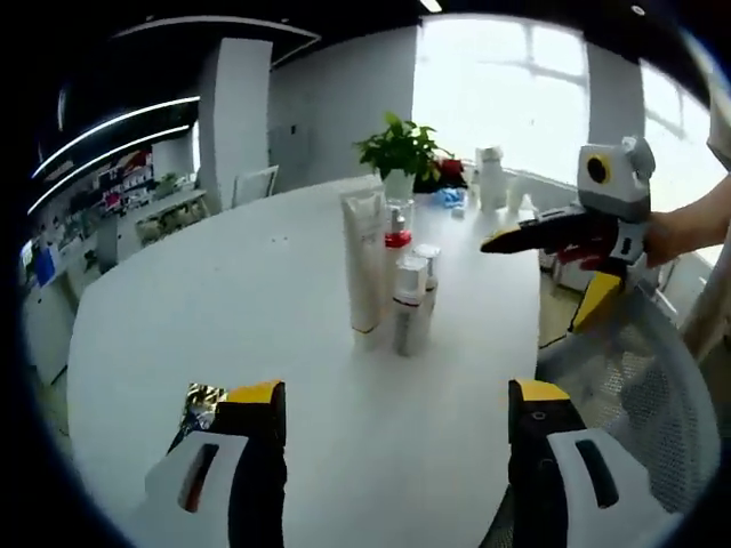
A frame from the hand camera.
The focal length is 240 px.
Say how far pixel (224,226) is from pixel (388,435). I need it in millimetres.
825

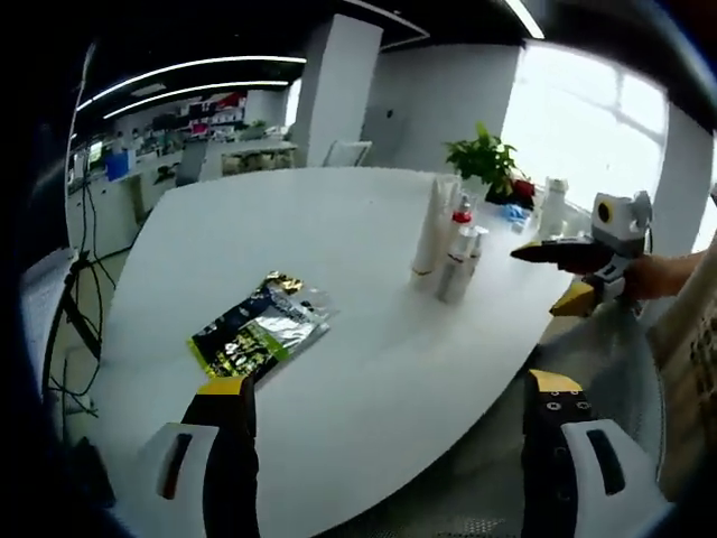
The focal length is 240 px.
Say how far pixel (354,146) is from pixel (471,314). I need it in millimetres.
1226

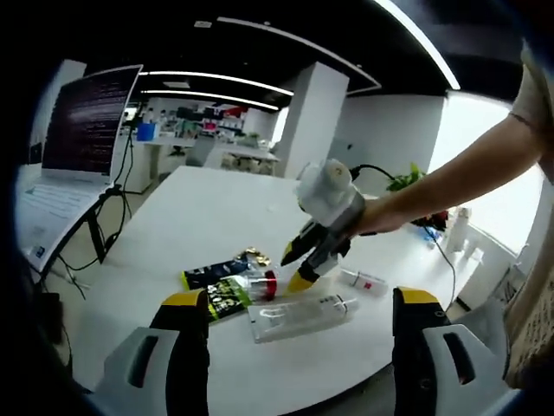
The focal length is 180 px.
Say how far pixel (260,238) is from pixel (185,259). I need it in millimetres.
204

